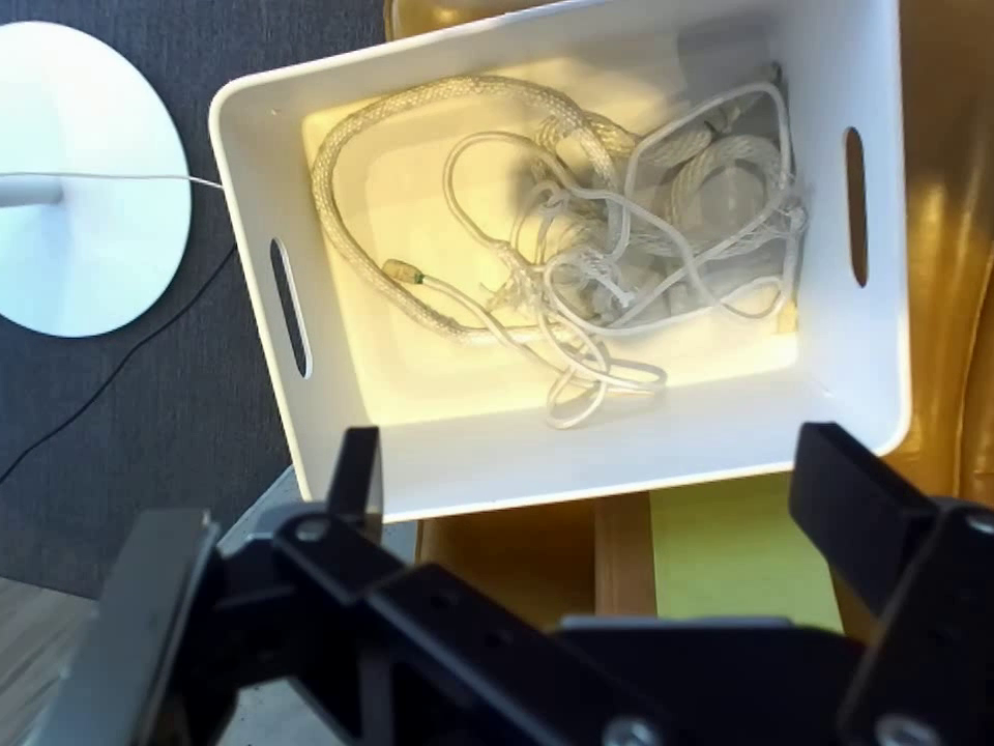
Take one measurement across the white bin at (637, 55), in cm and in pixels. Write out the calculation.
Actual size ~ 39.3 cm
Edge pixels: (249, 292), (903, 206)
Size in the image = sqrt((903 - 249)**2 + (292 - 206)**2) = 660 px
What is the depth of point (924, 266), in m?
0.561
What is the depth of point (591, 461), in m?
0.523
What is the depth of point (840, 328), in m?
0.529
